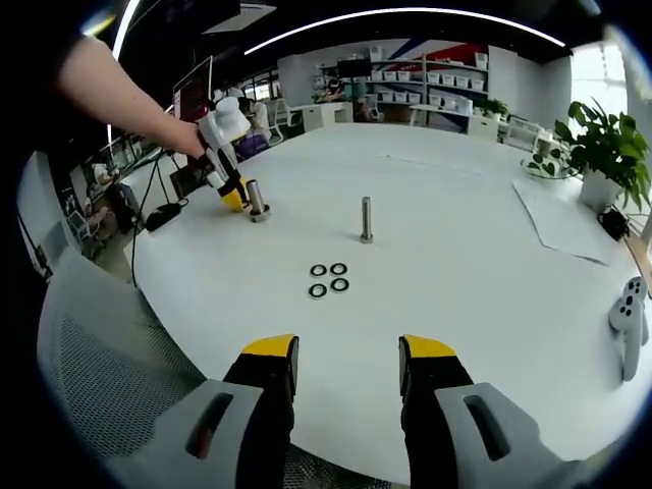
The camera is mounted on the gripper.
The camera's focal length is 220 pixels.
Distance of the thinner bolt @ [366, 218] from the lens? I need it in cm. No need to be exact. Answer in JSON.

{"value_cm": 25}

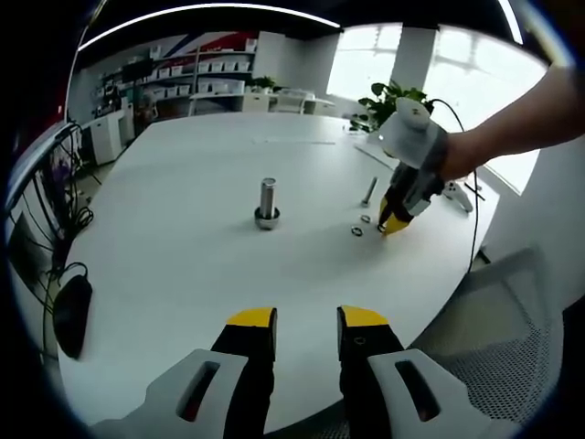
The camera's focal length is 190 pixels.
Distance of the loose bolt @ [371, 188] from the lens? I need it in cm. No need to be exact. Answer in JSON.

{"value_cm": 34}

